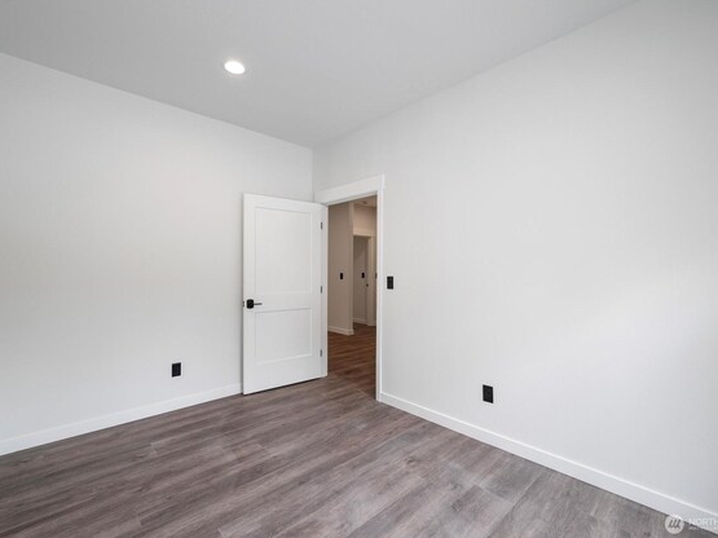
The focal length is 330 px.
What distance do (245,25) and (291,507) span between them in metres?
2.66

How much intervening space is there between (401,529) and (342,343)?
3994 mm

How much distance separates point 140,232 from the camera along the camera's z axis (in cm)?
263

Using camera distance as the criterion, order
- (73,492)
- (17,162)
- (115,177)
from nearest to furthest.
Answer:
(73,492) < (17,162) < (115,177)

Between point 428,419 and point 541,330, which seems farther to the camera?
point 428,419

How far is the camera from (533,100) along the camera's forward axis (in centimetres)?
220

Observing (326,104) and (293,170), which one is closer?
(326,104)

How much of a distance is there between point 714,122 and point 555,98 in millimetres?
756

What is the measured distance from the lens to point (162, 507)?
1.66 meters

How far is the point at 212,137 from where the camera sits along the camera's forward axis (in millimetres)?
3068

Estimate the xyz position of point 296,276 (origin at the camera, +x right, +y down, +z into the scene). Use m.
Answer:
(-0.67, 0.08, 3.52)

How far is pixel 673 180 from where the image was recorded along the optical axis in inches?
67.4

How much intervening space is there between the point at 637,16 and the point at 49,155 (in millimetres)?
3693

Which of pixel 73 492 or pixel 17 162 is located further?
pixel 17 162

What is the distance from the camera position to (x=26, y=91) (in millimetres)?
2179

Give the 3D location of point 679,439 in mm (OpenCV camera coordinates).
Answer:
(1580, 841, 1703)

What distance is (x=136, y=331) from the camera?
2.62 m

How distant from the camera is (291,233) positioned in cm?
349

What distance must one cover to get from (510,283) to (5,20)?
3.41 meters

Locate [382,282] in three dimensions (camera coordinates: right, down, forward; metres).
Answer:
(0.21, 0.13, 3.09)

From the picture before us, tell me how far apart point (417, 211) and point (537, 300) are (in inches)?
45.6

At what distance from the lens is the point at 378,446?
2298 mm

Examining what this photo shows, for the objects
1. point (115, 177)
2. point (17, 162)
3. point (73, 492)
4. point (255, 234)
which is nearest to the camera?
point (73, 492)
